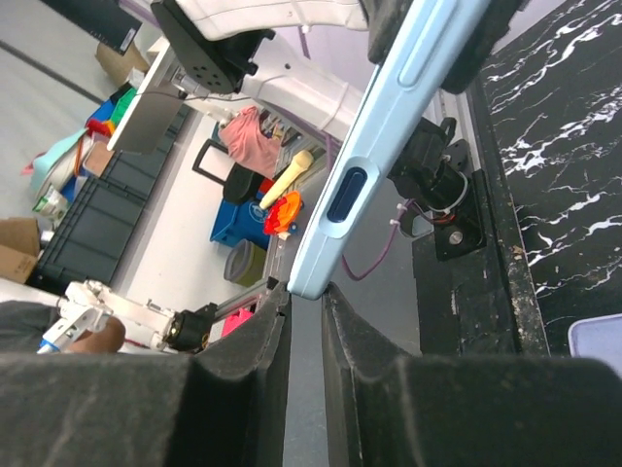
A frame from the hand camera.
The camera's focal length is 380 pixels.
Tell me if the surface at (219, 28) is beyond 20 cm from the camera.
yep

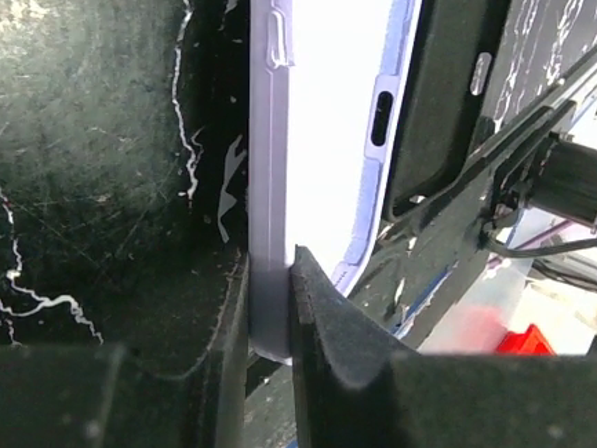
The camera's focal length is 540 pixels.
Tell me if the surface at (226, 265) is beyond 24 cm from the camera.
nope

